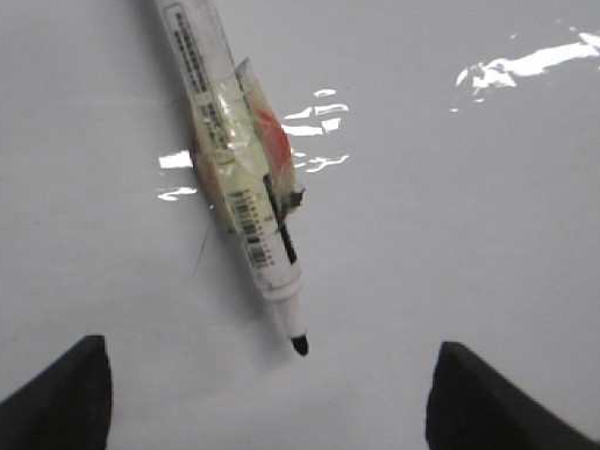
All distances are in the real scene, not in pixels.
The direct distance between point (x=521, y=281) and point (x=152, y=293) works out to 0.14 m.
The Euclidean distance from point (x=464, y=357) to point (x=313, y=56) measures 0.12 m.
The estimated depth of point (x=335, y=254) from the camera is 0.20 m.
